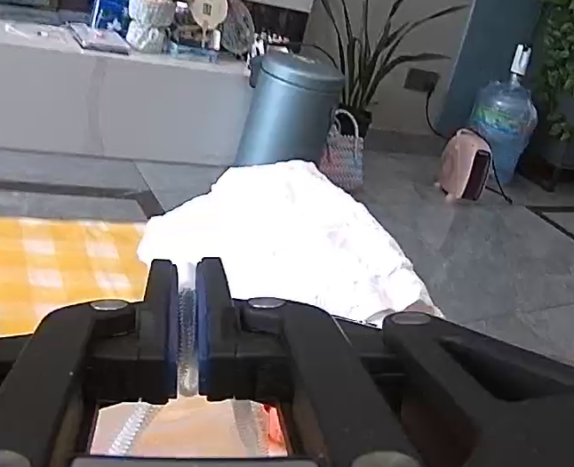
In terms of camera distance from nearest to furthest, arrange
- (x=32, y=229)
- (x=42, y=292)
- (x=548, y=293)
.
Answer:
(x=42, y=292), (x=32, y=229), (x=548, y=293)

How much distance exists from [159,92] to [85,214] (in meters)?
0.447

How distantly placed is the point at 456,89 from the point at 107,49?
1478mm

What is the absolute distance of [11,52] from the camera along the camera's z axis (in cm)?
147.2

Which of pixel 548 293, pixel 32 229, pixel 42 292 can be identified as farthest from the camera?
pixel 548 293

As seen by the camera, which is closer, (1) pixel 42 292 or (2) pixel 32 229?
(1) pixel 42 292

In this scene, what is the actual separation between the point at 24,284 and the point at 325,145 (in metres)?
1.481

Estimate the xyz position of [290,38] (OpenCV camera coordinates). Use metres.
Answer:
(0.017, -0.631, 2.102)

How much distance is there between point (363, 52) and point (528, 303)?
0.967 meters

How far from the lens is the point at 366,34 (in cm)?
210.7

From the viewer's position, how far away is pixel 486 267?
183.1 centimetres

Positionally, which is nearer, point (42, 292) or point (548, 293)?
point (42, 292)

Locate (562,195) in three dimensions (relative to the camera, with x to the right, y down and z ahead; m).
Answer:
(1.199, -0.125, 2.701)

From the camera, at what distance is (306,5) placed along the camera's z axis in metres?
2.073

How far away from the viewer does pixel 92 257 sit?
58.2 centimetres

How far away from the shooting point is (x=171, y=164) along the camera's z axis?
6.040ft

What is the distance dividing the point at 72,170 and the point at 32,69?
0.902ft

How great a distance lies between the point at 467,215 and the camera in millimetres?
2158

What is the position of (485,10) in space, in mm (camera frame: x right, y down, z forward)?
(802, -841, 2422)

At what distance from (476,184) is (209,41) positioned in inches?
40.83

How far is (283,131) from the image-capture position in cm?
174.2

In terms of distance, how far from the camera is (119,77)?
164.3cm
